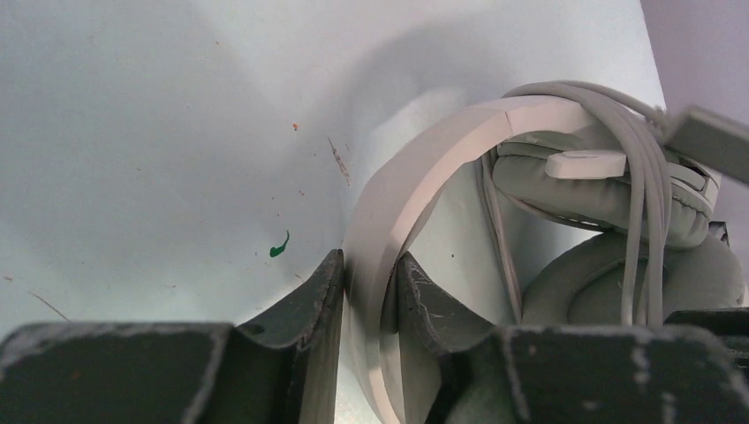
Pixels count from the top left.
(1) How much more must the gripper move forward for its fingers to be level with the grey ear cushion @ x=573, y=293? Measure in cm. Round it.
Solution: approximately 2cm
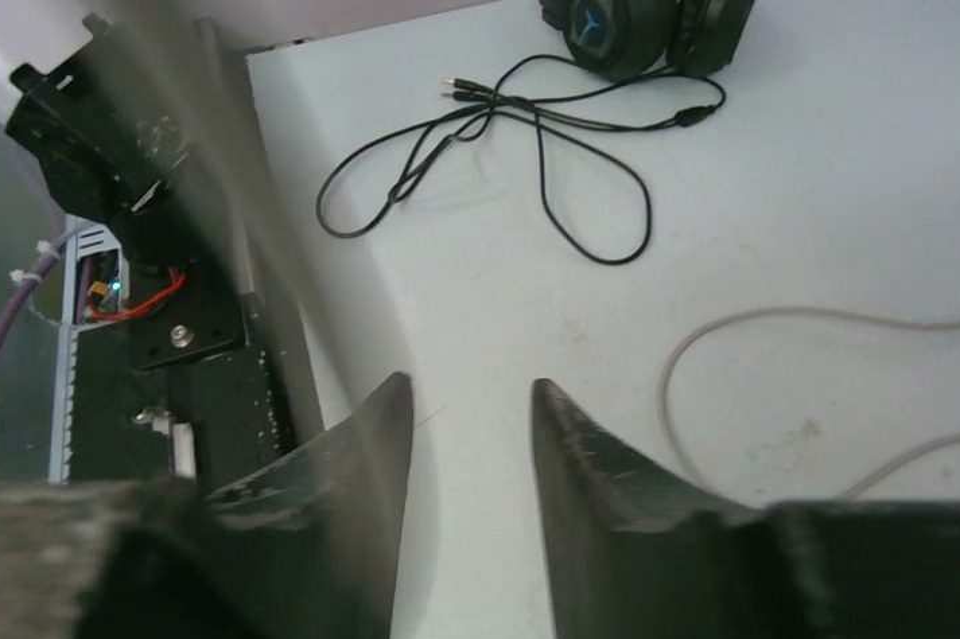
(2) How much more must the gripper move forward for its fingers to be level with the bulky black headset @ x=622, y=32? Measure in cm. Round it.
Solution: approximately 38cm
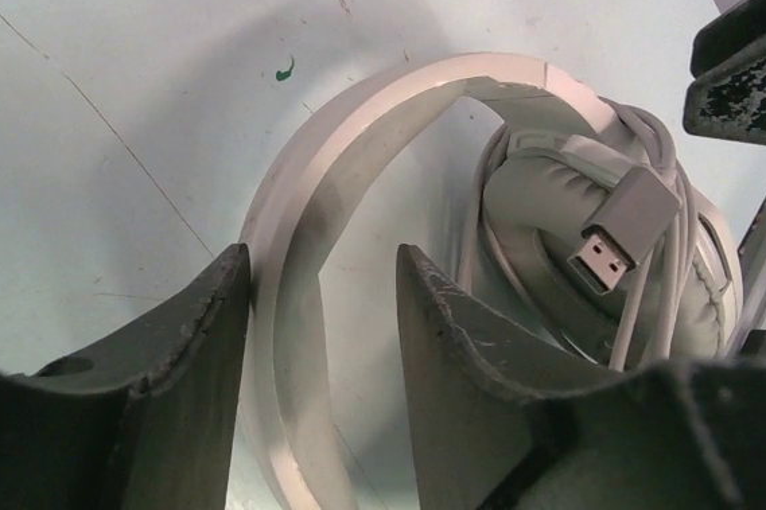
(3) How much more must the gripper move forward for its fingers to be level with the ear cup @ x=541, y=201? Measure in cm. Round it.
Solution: approximately 4cm
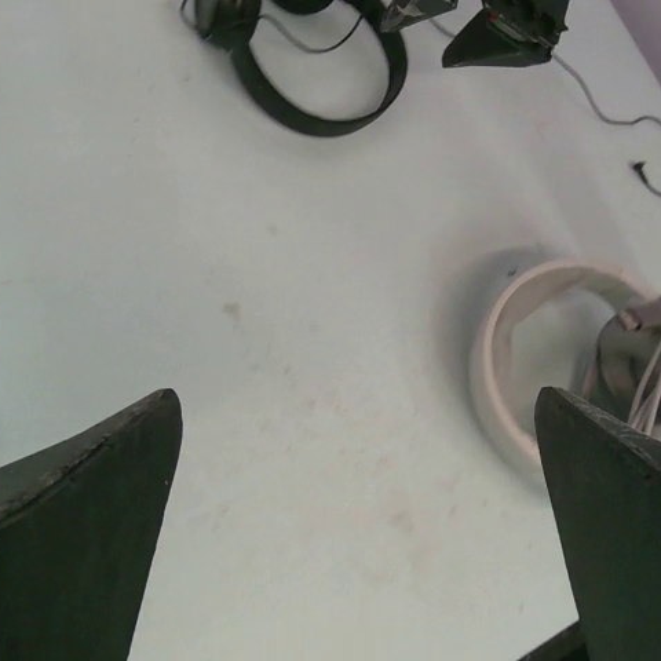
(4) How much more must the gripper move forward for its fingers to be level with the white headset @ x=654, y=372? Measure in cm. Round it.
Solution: approximately 15cm
